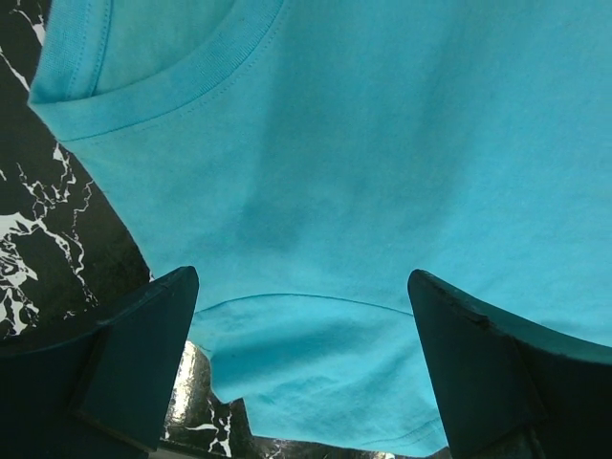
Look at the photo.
remaining fingertip advance to the fabric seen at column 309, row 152: 61mm
